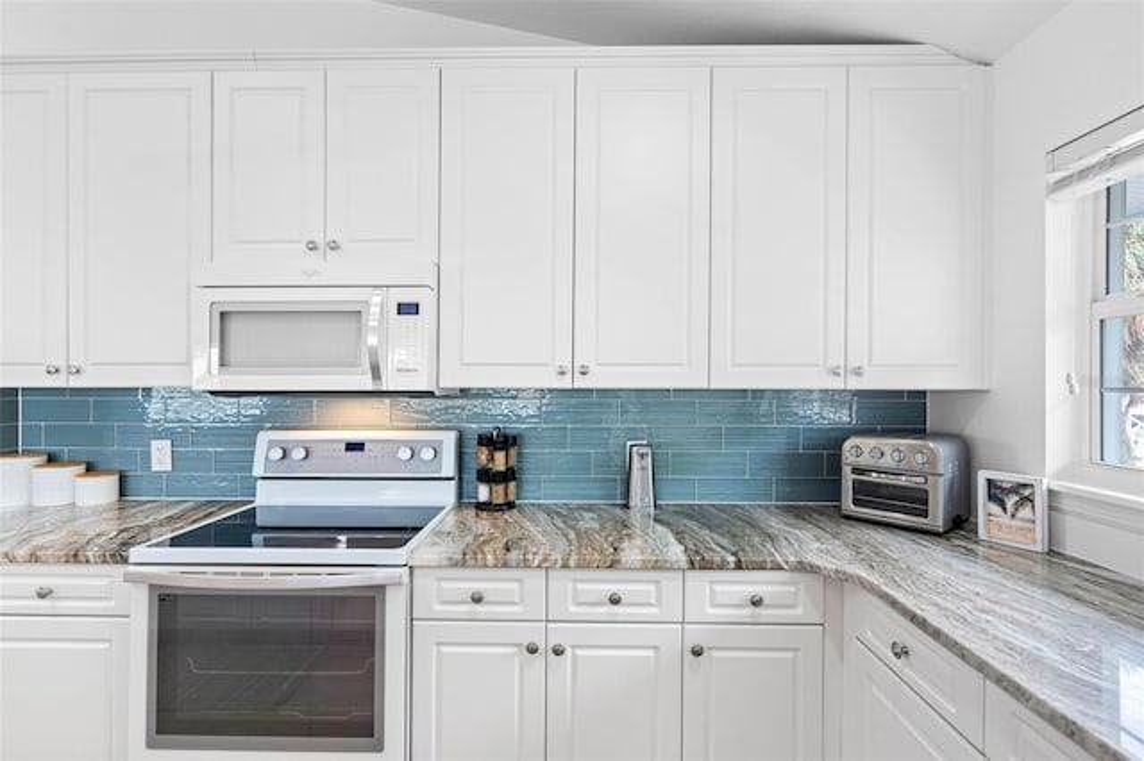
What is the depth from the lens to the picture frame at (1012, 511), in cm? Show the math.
Edges: (1013, 473), (1014, 547)
Real span across the view ≈ 20.7 cm
Span in the image = √((1014 - 1013)² + (547 - 473)²) = 74 px
Focal length ≈ 650 px
Depth = focal length × real span / span in the image = 650 × 20.7 / 74 = 181.8 cm
